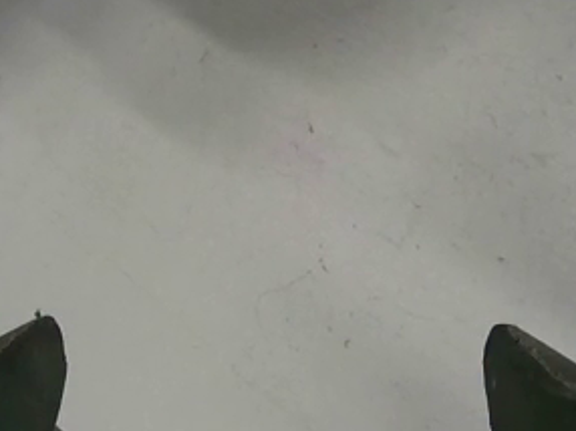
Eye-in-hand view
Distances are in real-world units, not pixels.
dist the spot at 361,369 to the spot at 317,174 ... 8.3 cm
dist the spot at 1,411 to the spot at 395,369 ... 20.9 cm
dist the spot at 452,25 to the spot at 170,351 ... 19.3 cm
